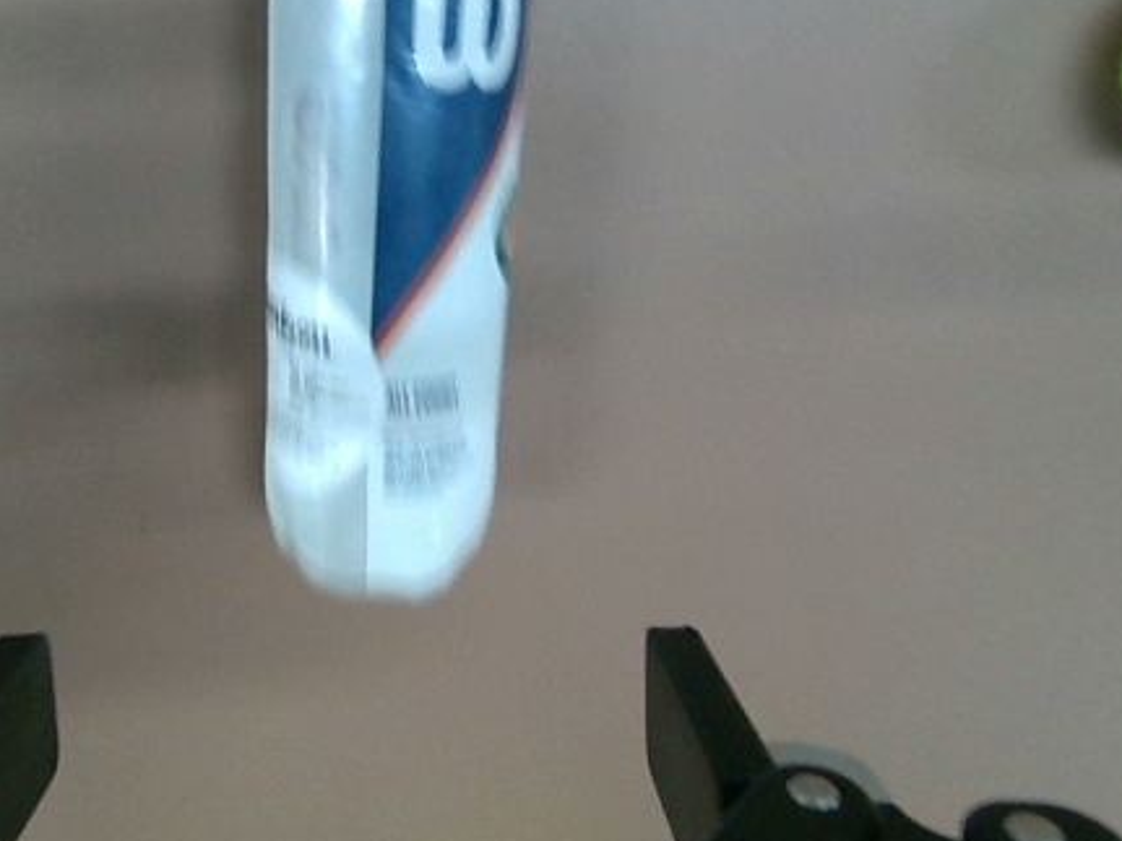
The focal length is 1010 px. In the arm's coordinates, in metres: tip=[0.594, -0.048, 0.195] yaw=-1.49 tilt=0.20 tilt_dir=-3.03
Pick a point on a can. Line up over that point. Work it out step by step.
Can: pixel (391, 227)
Spot straight below the gripper: (370, 371)
Gap right in the picture ≈ 0.006 m
Gap up in the picture ≈ 0.040 m
Picture right, in the arm's axes = (cos(yaw), sin(yaw)) = (cos(-1.49), sin(-1.49)) = (0.081, -0.997)
Picture up, in the arm's axes = (-sin(yaw), cos(yaw)) = (0.997, 0.081)
Move = gap right × picture right + gap up × picture up = 0.006 × (0.081, -0.997) + 0.040 × (0.997, 0.081) = (0.040, -0.003) m
Goal = tip + move = (0.594, -0.048) + (0.040, -0.003) = (0.634, -0.051) m
Length of the move = √(0.040² + (-0.003)²) = 0.040 m
Lined up to begin with (within 0.02 m)? 0.040 ≥ 0.02, so no
